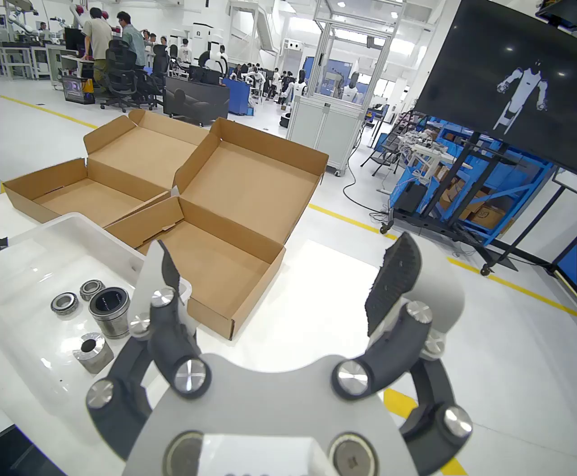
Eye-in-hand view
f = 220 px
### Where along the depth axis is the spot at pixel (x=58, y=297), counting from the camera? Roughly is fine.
34 cm

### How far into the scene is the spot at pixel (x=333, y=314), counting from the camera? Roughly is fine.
44 cm

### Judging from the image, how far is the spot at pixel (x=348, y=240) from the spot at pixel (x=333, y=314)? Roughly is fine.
139 cm

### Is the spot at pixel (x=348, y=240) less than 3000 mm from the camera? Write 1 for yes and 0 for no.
1

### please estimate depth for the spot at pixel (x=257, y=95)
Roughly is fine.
537 cm

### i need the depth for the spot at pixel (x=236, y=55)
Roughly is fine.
552 cm

